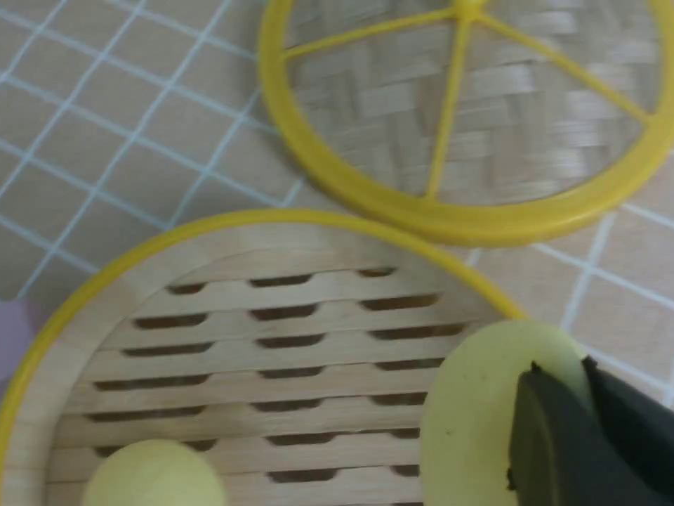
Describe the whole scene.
A round slatted tray like a steamer basket sits on a tan surface with a pale grid, holding smooth, pale yellow rounded pieces. A round woven-patterned lid with yellow spokes lies beside it. Dark gripper fingers reach in from the lower right, touching one of the pale pieces.
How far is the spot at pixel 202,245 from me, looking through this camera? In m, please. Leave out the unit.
0.268
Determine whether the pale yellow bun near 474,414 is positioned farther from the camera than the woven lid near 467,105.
No
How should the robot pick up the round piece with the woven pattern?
Grip it gently by its raised rim and keep it level while lifting.
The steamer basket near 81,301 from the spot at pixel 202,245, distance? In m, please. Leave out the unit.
0.054
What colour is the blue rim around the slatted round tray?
Yellow
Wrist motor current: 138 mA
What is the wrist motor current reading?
138 mA
